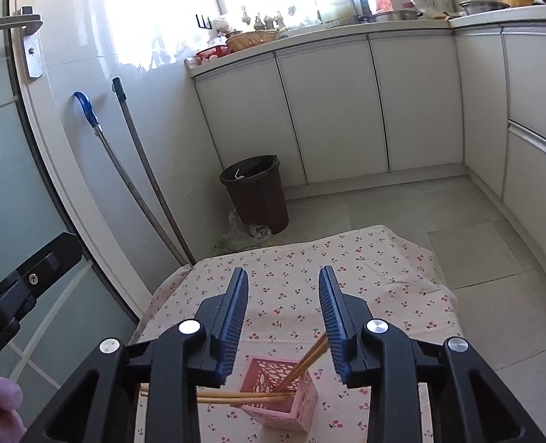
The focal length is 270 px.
Please tell me the depth of the cherry-print cloth at 377,271 as seen from the camera. I need it in inches. Round it. Format: JSON Answer: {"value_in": 20}
Please verify whether the lens is less than 30 in from the brown waste bin at 256,192. Format: JSON Answer: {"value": false}
How far away does pixel 170,102 sit from the point where this was shot? I need it in inches. Round it. Format: JSON Answer: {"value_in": 38}
what's the real distance pixel 397,120 to the pink perforated utensil holder at 285,398
I need it in inches. Round it. Format: JSON Answer: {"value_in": 45}
